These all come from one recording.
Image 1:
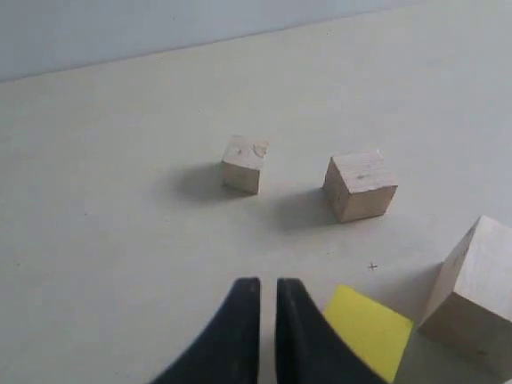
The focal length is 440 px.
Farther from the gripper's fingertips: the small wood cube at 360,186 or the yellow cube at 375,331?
small wood cube

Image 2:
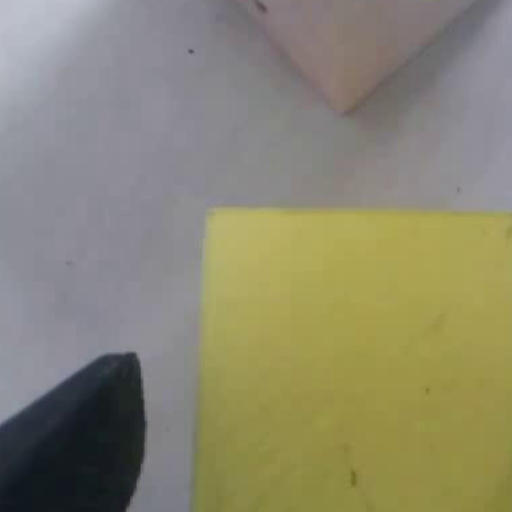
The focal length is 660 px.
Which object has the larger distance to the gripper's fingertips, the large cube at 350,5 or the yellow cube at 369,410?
large cube

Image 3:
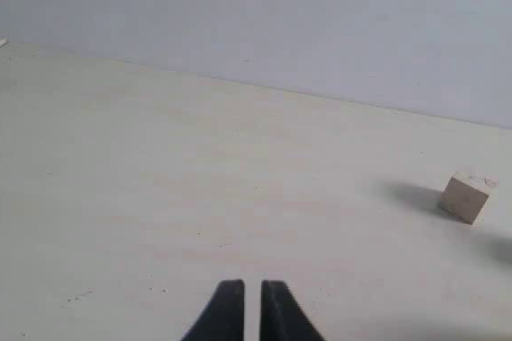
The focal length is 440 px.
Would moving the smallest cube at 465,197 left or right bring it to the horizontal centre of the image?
left

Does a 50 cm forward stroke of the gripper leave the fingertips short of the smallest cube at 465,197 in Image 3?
No.

